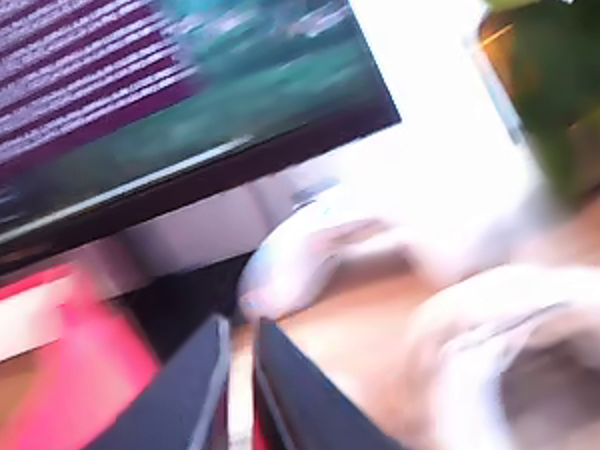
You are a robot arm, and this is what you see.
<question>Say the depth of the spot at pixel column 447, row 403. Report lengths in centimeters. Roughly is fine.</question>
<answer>28</answer>
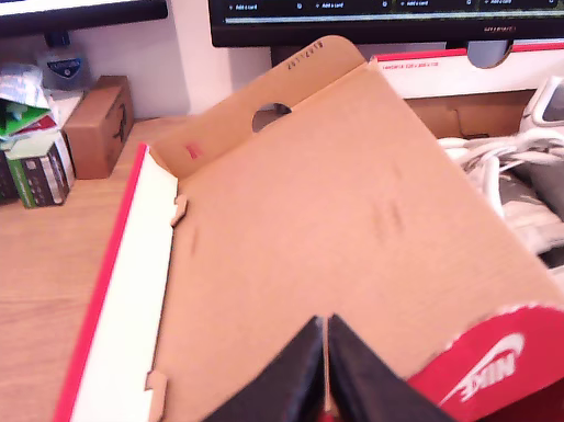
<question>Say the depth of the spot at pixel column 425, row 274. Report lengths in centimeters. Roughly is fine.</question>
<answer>21</answer>
